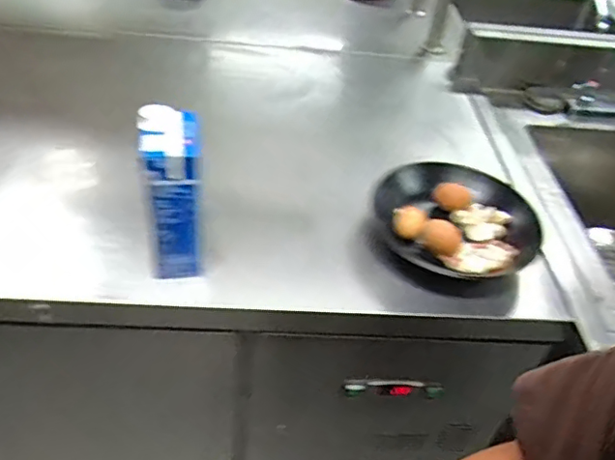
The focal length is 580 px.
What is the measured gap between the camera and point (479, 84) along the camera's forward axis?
50.14 inches

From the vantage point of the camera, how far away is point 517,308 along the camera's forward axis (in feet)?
2.50

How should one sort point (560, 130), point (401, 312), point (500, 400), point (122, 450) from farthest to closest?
point (560, 130), point (122, 450), point (500, 400), point (401, 312)

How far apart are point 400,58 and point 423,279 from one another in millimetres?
673

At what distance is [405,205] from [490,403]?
0.34 metres

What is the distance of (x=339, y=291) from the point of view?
2.549 ft

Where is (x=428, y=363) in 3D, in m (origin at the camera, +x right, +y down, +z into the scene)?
(0.171, 0.189, 0.825)

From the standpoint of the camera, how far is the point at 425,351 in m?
0.80

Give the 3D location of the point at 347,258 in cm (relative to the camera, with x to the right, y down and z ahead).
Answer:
(5.4, 3.8, 78.6)

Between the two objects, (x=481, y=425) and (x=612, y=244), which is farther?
(x=612, y=244)

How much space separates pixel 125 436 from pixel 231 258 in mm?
421

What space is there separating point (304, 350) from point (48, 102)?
0.69m

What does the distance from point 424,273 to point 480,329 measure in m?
0.10

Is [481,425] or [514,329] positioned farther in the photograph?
[481,425]

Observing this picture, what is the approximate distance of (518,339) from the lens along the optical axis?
78.3 cm

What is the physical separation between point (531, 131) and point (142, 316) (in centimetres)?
88.1

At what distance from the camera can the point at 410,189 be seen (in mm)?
853

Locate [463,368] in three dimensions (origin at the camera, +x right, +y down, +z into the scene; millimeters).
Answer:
(223, 198, 833)

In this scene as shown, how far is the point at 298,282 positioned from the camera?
791 millimetres

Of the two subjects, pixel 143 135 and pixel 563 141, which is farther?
pixel 563 141

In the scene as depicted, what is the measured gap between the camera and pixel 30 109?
1.08m

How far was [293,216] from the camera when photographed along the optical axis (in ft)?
2.85

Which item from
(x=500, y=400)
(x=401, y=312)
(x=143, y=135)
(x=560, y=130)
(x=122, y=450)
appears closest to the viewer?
(x=143, y=135)
